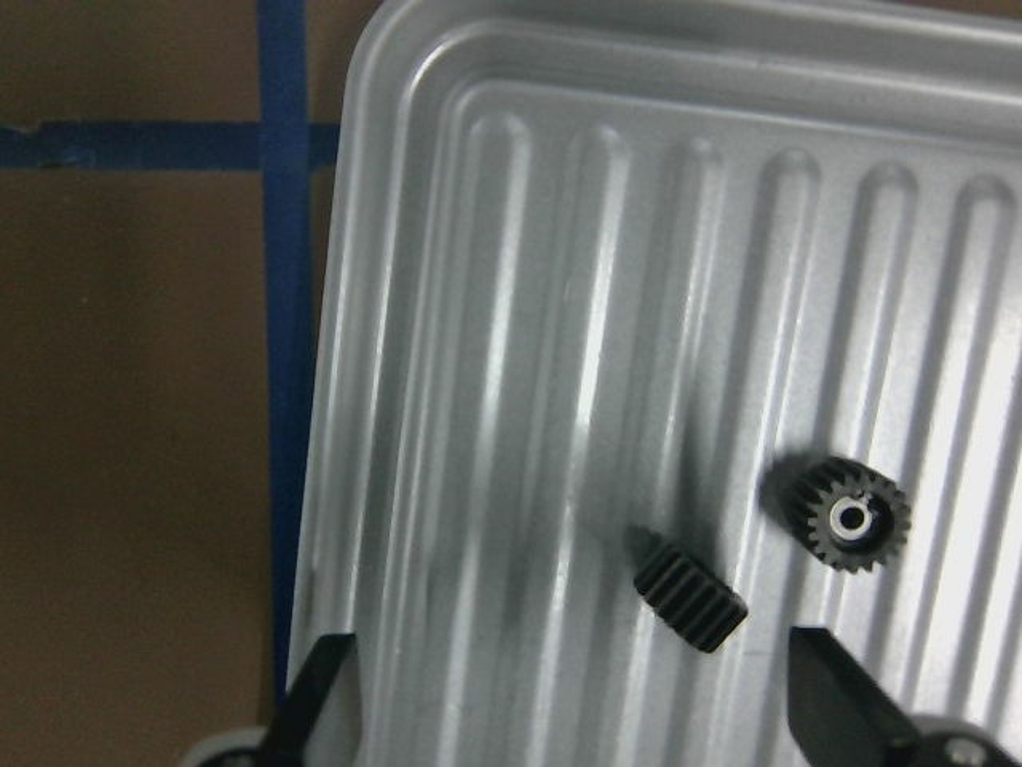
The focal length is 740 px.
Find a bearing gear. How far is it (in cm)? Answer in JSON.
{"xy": [850, 512], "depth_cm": 15.3}
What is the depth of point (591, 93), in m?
0.15
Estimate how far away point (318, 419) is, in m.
0.16
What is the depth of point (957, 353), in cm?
15.7
